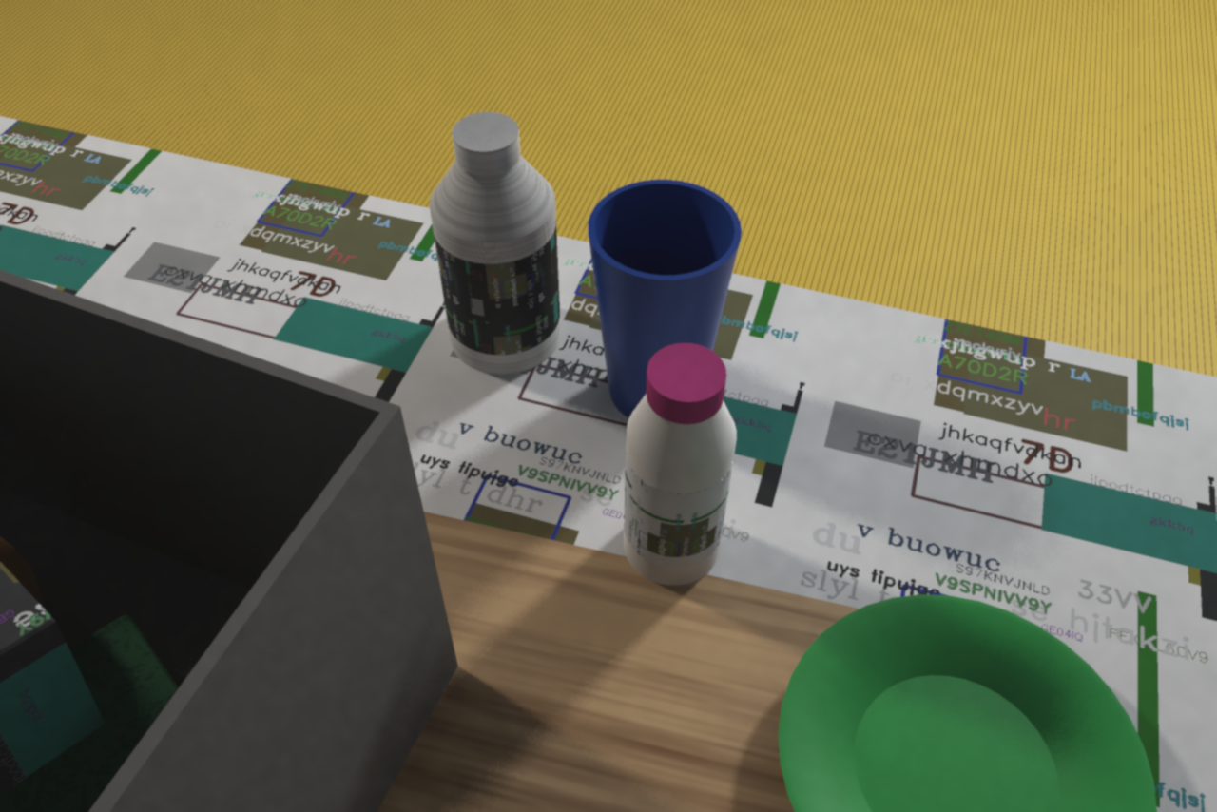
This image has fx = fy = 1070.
Q1. What's the z-distance of the cup located at 651,302 from the camera?
Options: 31.2cm | 46.5cm
A1. 46.5cm

Q2. How far is the bottle located at 496,250 from me, looking through this camera?
Options: 49.8cm | 103.7cm
A2. 49.8cm

Q3. Tell me the distance from the viewpoint to the point at 920,782.
Options: 41.9cm | 28.8cm
A3. 41.9cm

Q4. Please report the distance between the lens and the point at 30,482.
Options: 48.8cm | 27.6cm
A4. 48.8cm

Q5. Straight-line distance, the cup located at 651,302 to the bottle located at 496,250?
Options: 2.5cm | 8.3cm | 4.6cm
A5. 8.3cm

